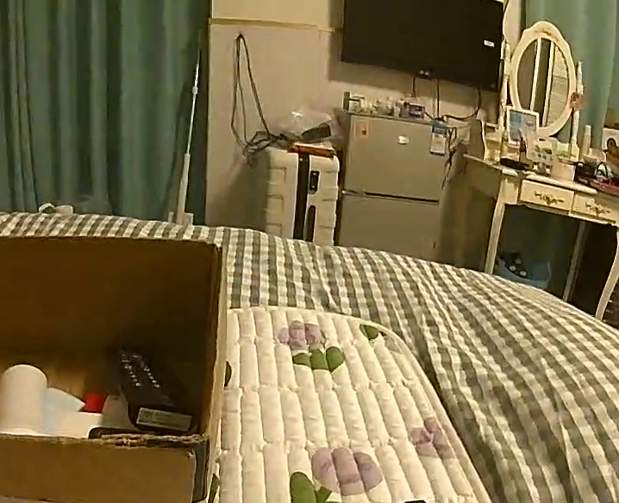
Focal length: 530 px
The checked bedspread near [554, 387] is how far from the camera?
36.4 cm.
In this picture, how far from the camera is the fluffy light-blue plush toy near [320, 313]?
No fluffy light-blue plush toy in view, so I can't say.
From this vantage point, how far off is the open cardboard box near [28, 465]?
20.2 cm.
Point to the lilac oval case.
I can't find the lilac oval case in this picture.
